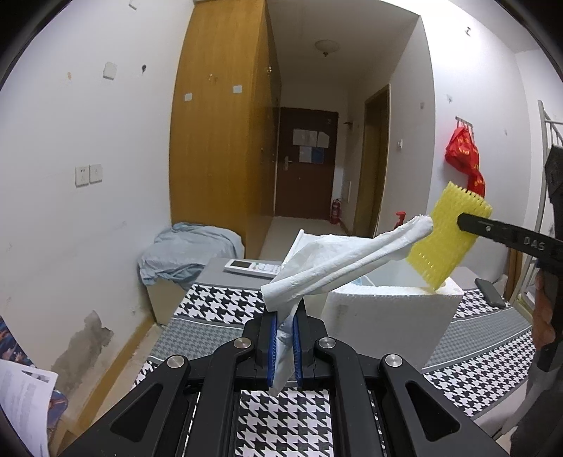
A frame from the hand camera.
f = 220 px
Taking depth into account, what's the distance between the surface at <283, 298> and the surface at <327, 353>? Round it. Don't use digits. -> three centimetres
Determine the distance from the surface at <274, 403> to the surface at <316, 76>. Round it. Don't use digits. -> three hundred ninety-two centimetres
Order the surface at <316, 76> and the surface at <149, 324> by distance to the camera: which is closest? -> the surface at <149, 324>
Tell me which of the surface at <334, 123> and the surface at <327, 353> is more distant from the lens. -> the surface at <334, 123>
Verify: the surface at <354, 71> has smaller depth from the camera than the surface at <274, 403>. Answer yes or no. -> no
